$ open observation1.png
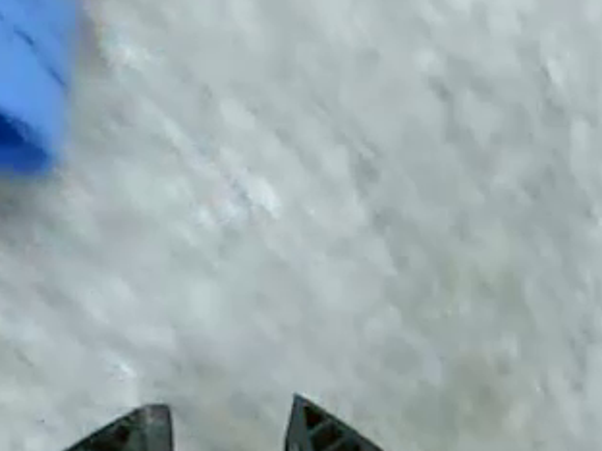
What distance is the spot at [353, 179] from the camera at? Somewhere near 157 mm.
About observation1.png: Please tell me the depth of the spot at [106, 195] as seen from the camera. About 139 mm.
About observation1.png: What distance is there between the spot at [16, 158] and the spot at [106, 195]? They're about 23 mm apart.
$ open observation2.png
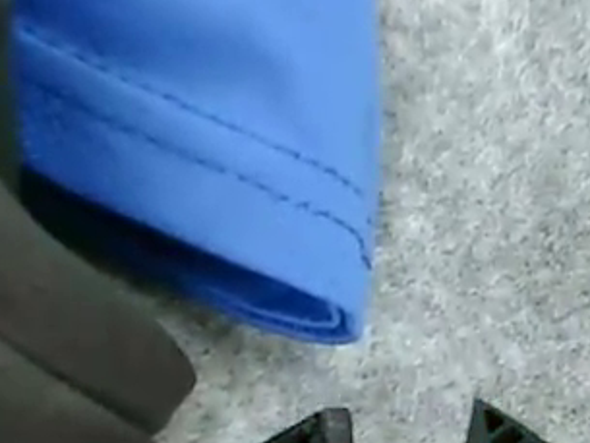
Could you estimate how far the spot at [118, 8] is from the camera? The depth is 110 mm.
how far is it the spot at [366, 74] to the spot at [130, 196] Looks like 37 mm.
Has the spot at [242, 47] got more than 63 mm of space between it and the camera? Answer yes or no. yes
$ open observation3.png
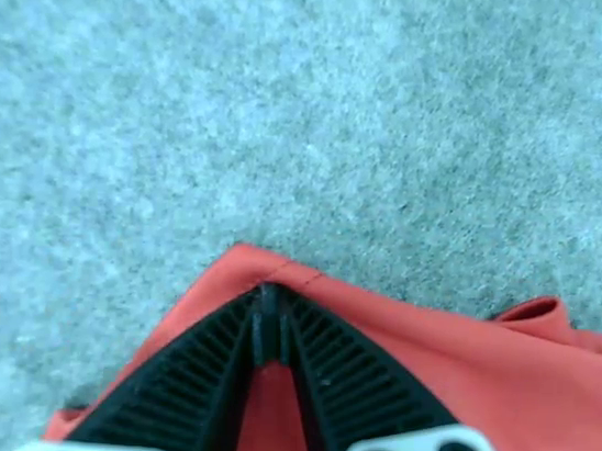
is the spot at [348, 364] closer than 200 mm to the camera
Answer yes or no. yes
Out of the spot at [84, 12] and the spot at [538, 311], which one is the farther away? The spot at [538, 311], I'd say.
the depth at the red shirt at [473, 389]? Looks like 133 mm.
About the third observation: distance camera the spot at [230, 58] Maybe 104 mm.
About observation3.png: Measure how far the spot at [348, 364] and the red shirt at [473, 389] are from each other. Looks like 55 mm.
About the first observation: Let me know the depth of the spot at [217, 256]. Close to 147 mm.
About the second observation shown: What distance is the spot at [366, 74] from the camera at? 125 mm or so.
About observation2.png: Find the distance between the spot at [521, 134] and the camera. It's 153 mm away.
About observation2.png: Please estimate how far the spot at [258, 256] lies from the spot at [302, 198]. About 10 mm, straight-line.
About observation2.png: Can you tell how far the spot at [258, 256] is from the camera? Depth: 116 mm.
